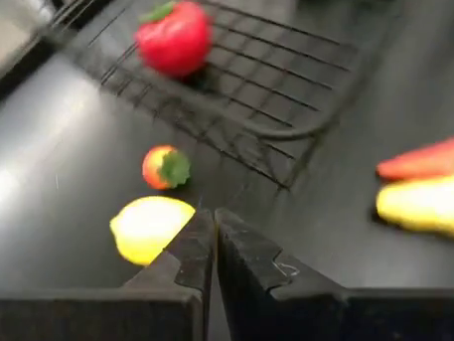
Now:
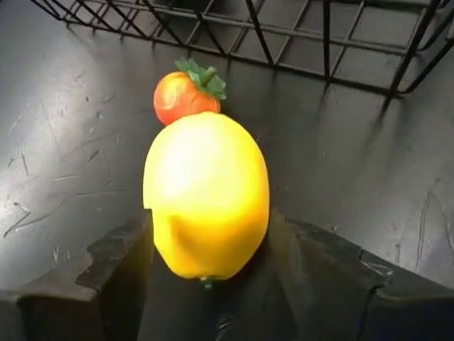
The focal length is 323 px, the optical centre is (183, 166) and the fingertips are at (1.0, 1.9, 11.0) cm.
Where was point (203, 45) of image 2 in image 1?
[184, 127]
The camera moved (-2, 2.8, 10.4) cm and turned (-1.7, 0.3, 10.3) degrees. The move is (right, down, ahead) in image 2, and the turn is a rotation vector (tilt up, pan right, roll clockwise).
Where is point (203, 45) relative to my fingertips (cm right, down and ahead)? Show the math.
Same point in image 1: (184, 127)
Lens distortion: small
Without the rotation = (184, 127) rotated by (1.7, -0.3, -10.3) degrees = (174, 118)
Parallax in y = 118 - 45 = 73 px
Pixels from centre = 118 - 166 = -48 px
Depth = (focal length · move down - pixels from centre · move ahead) / parallax = (323 · 2.8 - (-48) · 10.4) / 73 = (904.4 - (-499.2)) / 73 = 1403.6 / 73 = 19.2 cm
Right of the camera = (x - centre x) · depth / focal length = (203 - 183) · 19.2 / 323 = 1.2 cm
Down from the camera = (y - centre y) · depth / focal length = (45 - 166) · 19.2 / 323 = -7.2 cm
Offset = (right, down, depth) - fingertips = (1.2, -7.2, 19.2) - (1.0, 1.9, 11.0) = (0.2, -9.1, 8.2) cm
Between the fingers? no
